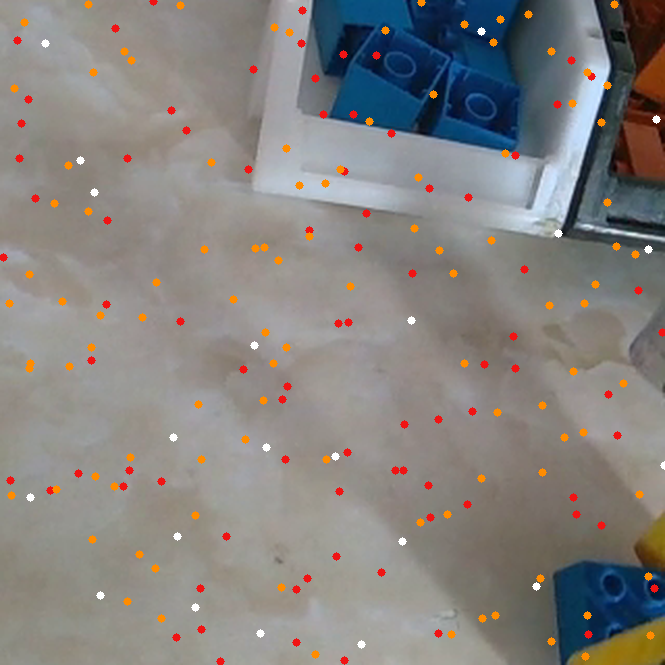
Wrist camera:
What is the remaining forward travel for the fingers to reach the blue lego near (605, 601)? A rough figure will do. 0.12 m.
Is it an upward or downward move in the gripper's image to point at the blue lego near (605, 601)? Down.
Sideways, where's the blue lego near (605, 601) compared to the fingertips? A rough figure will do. 0.07 m right.
